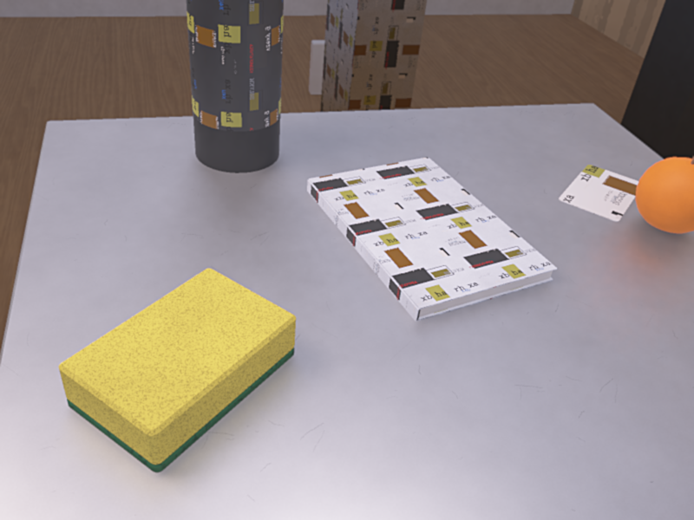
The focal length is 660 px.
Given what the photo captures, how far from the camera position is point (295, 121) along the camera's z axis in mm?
668

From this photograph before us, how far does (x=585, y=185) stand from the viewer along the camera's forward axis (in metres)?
0.612

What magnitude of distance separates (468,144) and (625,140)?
17.6 centimetres

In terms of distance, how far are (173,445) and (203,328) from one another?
6.8 centimetres

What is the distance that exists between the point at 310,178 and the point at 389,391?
227 millimetres

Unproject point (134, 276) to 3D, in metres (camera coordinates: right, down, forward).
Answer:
(-0.146, 0.012, 0.457)

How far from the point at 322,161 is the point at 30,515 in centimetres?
38.3

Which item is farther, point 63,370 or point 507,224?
point 507,224

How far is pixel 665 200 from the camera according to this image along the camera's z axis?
529mm

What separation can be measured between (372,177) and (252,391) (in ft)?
0.820

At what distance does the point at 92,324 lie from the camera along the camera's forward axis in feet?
1.368

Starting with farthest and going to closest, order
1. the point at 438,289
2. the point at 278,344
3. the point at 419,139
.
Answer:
the point at 419,139 > the point at 438,289 > the point at 278,344

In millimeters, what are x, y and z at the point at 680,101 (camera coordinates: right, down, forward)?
(1279, -607, 2549)

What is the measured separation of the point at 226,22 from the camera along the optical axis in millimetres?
500

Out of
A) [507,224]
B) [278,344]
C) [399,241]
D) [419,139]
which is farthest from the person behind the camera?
[419,139]

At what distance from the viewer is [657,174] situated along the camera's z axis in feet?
1.763

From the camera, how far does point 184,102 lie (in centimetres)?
278.4

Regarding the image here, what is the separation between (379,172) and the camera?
1.897ft

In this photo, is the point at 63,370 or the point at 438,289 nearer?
the point at 63,370

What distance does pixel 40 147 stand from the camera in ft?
7.837

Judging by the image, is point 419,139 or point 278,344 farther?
point 419,139

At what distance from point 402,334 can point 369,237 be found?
9.4cm

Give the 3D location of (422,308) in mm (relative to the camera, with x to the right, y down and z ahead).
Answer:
(50, 32, 440)
